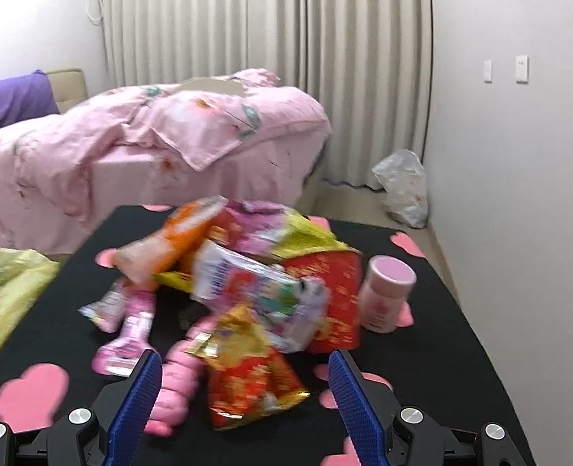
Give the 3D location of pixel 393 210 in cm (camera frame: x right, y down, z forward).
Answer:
(65.6, -15.0, 182.3)

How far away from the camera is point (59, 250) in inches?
30.81

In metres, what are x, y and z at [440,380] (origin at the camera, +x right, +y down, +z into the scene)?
(0.160, 0.138, 0.257)

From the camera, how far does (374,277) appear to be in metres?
0.302

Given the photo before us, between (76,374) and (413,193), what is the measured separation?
1859 mm

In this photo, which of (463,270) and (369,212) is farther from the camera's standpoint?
(369,212)

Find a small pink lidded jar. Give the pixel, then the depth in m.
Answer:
(387, 294), 0.297 m

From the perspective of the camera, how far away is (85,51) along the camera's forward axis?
6.715 ft

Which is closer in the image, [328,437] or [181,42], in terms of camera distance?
[328,437]

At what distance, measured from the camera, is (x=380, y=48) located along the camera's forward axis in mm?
1875

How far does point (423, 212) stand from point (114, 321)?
181.3 centimetres

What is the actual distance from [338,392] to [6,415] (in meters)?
0.263

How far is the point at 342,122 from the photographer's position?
7.120 feet

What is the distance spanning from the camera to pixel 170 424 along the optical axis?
0.173 m

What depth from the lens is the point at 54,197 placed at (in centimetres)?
60.2

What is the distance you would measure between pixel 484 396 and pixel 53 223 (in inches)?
41.59

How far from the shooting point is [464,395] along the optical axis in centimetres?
24.1

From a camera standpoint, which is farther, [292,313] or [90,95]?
[90,95]
